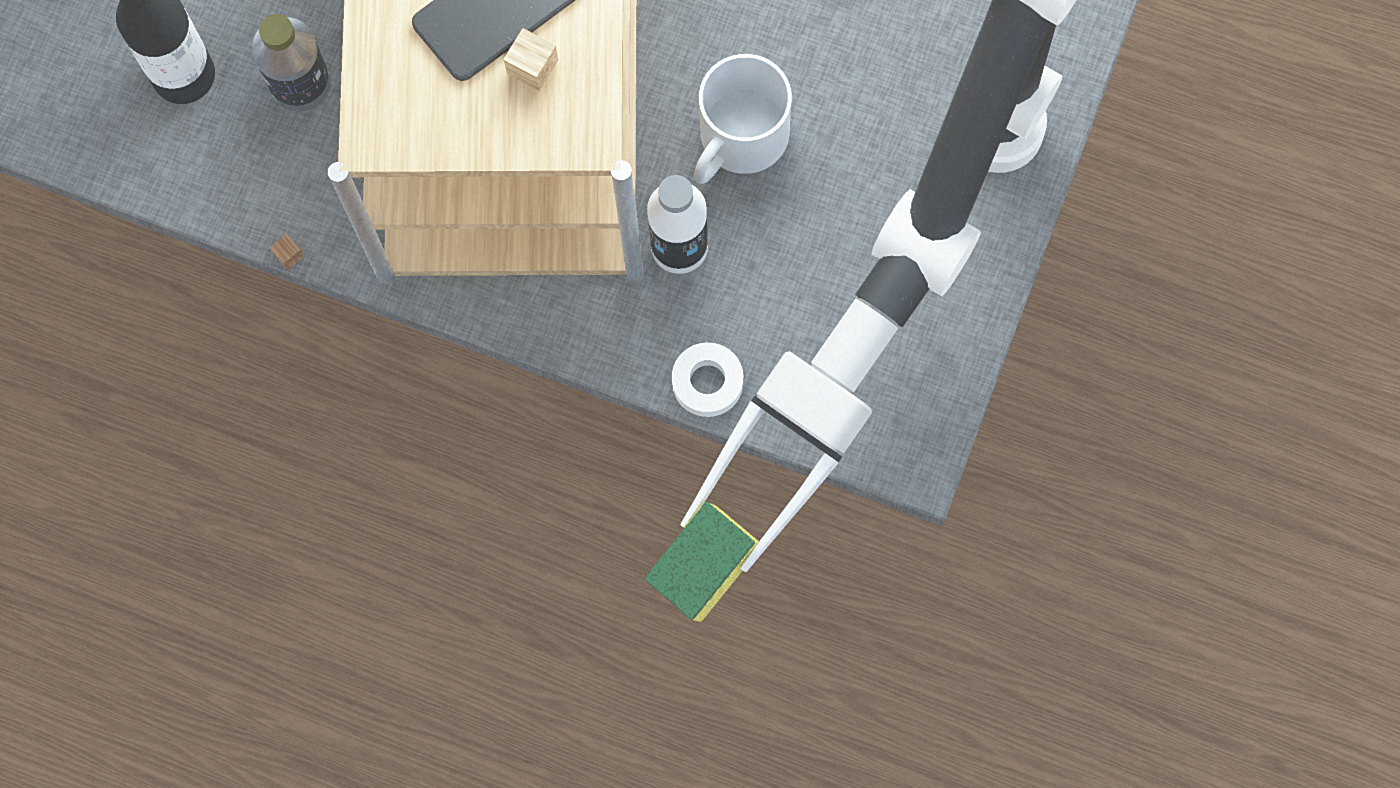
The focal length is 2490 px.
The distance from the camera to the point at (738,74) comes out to 227 cm.
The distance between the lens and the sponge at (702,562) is 209 cm.
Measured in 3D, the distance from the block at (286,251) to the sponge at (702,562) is 49 cm.
